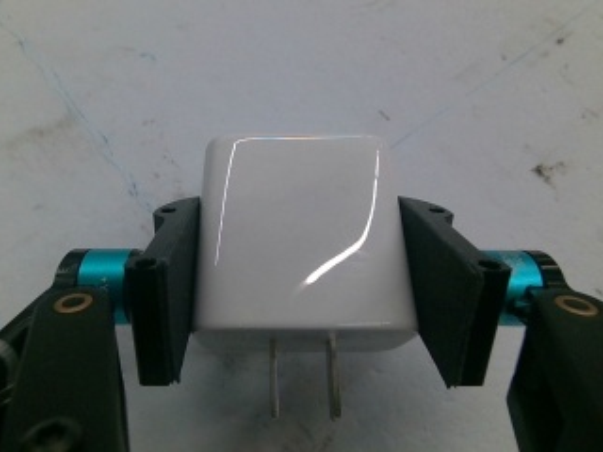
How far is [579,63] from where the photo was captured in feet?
0.60

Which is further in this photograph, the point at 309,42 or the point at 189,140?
the point at 309,42

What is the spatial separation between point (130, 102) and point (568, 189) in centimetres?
16.0

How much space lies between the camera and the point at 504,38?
186mm

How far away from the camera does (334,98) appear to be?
6.25 inches

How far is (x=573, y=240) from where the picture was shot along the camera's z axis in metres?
0.14

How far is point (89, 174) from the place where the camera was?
0.13 metres

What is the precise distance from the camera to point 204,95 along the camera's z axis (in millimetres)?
153

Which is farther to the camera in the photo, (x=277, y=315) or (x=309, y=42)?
(x=309, y=42)

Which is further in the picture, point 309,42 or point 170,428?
point 309,42

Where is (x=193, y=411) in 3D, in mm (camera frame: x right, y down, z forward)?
(-28, 48, 103)

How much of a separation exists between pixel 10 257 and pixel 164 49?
99 mm

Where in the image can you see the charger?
(294, 245)

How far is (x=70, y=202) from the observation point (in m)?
0.13

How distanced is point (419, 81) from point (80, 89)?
0.434 feet

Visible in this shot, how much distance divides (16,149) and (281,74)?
0.333 feet

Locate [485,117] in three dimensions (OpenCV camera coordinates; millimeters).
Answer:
(70, -41, 163)

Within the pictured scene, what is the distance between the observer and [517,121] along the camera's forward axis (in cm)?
16.4
